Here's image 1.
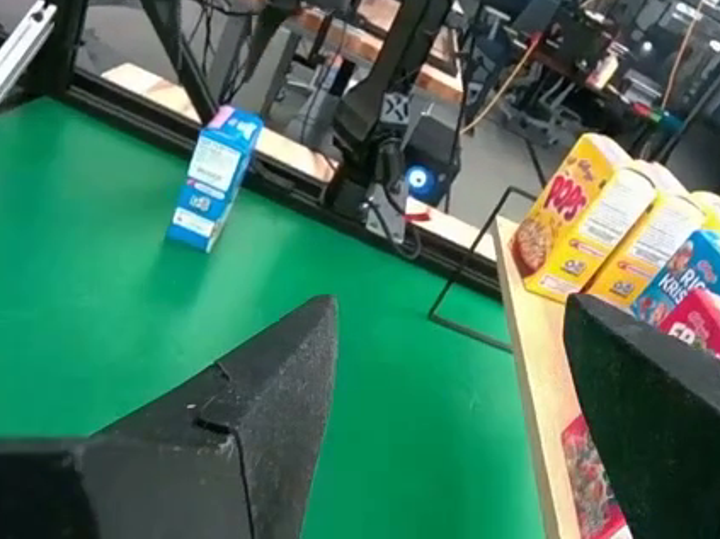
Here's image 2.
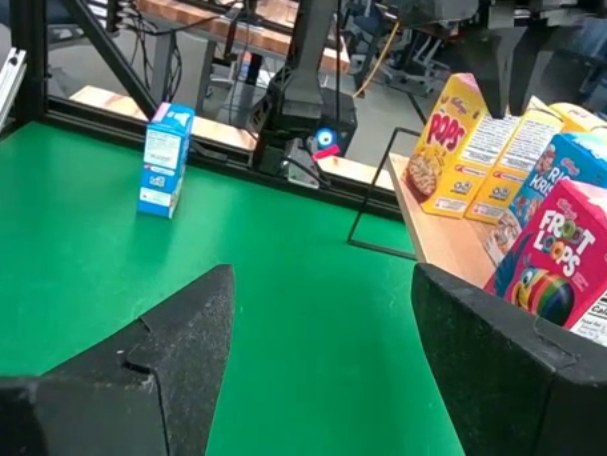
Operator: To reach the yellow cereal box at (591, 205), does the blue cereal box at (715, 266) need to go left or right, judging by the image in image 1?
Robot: left
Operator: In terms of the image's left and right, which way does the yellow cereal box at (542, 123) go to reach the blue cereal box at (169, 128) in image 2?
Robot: left
